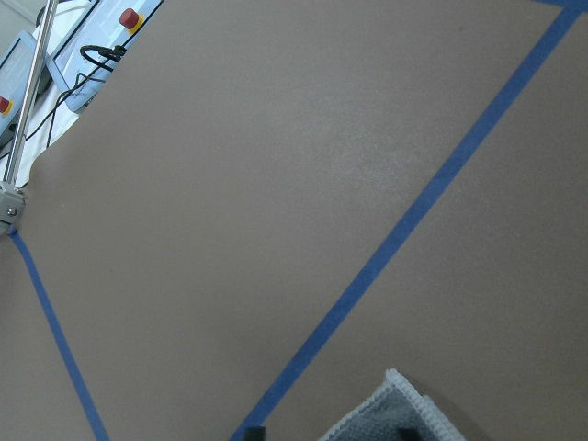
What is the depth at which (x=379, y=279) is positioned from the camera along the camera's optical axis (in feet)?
0.775

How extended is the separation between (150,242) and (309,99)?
0.171 m

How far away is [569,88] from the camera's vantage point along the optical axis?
0.220m

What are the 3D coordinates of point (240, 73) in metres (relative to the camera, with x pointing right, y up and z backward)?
(-0.046, 0.125, -0.364)

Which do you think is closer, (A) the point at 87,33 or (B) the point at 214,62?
(B) the point at 214,62

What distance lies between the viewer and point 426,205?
237 mm

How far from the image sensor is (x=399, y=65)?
0.281m

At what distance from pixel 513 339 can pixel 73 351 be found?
326 mm

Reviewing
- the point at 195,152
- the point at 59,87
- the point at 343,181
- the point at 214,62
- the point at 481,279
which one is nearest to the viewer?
the point at 481,279

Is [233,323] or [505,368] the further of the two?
[233,323]

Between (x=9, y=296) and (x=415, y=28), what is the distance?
44.8cm

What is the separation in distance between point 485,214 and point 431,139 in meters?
0.057

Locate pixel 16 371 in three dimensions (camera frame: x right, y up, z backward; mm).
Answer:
(-248, -136, -377)

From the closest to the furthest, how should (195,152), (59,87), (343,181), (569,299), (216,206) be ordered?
(569,299) → (343,181) → (216,206) → (195,152) → (59,87)

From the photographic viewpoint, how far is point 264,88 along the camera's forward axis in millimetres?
341

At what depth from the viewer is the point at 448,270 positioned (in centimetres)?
21.9

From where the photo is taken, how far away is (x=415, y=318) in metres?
0.219

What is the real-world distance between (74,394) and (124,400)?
57 millimetres

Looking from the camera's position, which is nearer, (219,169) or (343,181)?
(343,181)

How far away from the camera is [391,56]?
287 mm

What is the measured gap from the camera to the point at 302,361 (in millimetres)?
242

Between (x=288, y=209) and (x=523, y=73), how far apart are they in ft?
0.522

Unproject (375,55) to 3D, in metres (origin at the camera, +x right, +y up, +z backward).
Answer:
(0.056, 0.114, -0.295)
